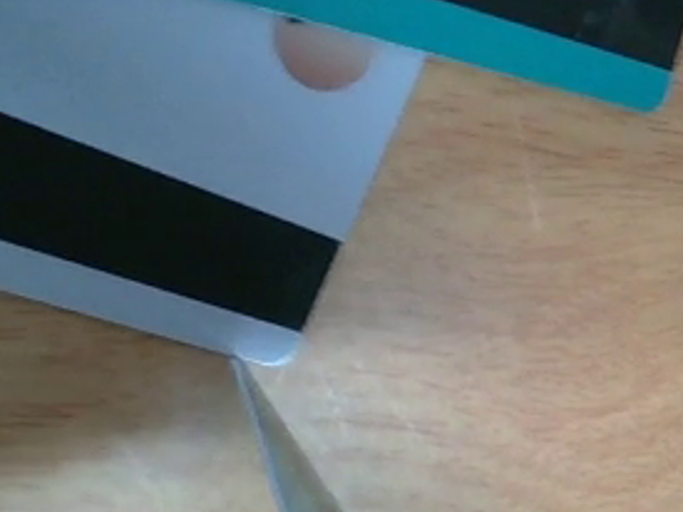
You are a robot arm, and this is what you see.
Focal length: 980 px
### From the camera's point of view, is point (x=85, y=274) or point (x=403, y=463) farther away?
point (x=403, y=463)

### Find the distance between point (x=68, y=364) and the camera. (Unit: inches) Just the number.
5

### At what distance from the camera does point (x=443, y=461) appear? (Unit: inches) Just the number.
5

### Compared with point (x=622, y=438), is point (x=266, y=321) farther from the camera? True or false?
False.

